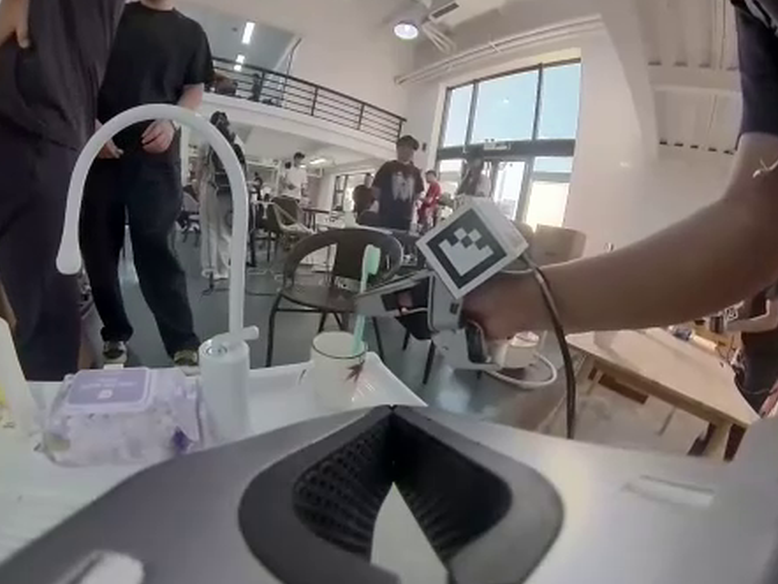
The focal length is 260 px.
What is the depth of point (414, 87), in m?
6.106
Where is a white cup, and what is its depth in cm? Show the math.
Location: (338, 368)
Endpoints: (312, 368), (362, 370)
Span in the image = √((362 − 312)² + (370 − 368)²) = 50 px
Physical span ≈ 6.5 cm
Distance from the camera = focal length × physical span / span in the image = 260 × 6.5 / 50 = 33.8 cm
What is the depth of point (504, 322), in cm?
24.9
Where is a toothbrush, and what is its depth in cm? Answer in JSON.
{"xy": [358, 340], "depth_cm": 36.8}
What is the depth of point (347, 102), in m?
5.338
